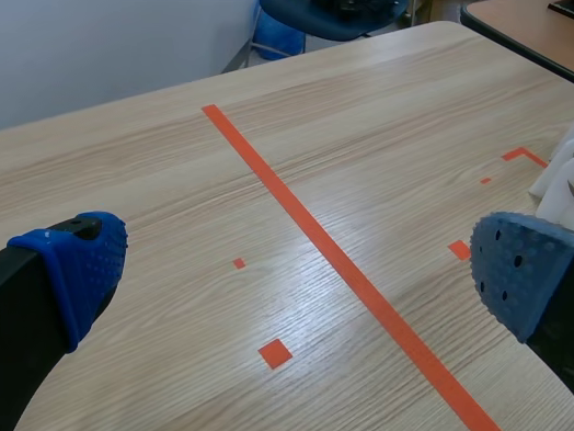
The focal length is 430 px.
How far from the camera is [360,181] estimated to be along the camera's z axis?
482 millimetres

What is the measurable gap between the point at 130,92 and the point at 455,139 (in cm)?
97.5

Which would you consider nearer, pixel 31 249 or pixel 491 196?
pixel 31 249

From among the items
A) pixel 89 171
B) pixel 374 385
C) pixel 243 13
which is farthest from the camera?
pixel 243 13

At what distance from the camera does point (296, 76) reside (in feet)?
2.026

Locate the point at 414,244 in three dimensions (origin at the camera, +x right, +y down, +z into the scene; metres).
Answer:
(0.125, 0.028, 0.429)

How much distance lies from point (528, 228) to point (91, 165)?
1.484 ft

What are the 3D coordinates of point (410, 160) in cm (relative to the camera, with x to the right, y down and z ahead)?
(14.5, -6.5, 51.5)

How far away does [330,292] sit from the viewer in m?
0.380

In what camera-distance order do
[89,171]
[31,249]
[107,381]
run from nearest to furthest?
[31,249], [107,381], [89,171]

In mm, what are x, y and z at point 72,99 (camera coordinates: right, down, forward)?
(-513, -279, 1002)

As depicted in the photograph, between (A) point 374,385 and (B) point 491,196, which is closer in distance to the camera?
(A) point 374,385

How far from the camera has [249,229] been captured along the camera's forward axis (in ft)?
1.372

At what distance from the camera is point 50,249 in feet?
0.275

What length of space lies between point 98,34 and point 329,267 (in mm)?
921

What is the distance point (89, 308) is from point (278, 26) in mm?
1993

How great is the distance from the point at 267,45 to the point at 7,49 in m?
1.363

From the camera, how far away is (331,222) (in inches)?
17.18

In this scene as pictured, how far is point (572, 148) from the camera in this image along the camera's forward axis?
0.432 m

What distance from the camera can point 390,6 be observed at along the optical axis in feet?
5.073

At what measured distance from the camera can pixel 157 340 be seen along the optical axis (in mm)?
333

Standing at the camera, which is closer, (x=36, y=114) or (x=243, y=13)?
(x=36, y=114)

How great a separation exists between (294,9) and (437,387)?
1.457 metres
